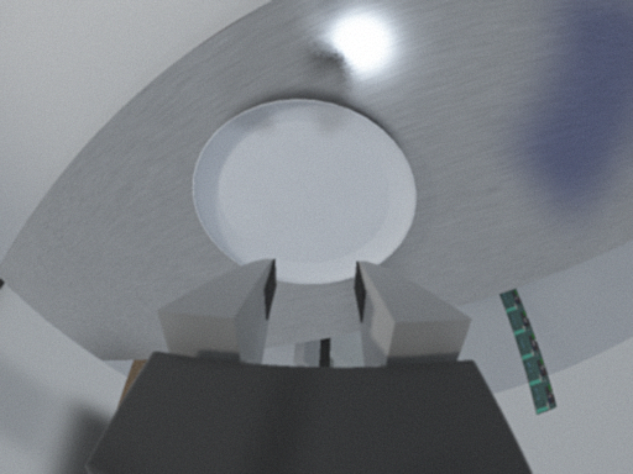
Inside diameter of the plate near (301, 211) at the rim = 261 millimeters
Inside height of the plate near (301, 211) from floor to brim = 17 millimeters
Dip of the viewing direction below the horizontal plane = 48°
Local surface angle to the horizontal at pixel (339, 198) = 0°
